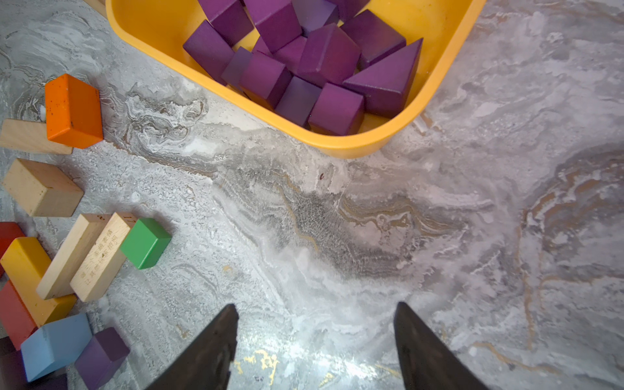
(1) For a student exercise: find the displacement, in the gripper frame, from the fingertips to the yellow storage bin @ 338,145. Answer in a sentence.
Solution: The three-part move needed to put the fingertips on the yellow storage bin @ 338,145 is 1.2cm to the right, 5.8cm up and 4.5cm forward.
